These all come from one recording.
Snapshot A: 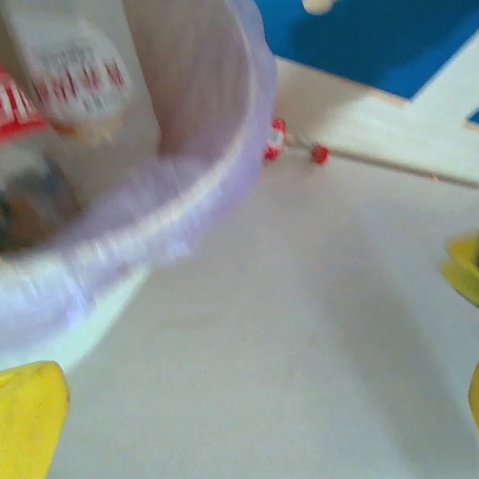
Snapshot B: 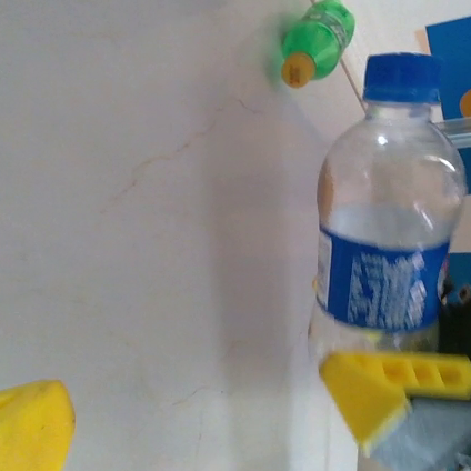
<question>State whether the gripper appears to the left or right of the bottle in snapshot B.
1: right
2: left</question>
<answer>2</answer>
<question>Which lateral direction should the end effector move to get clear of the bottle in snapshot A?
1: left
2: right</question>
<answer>2</answer>
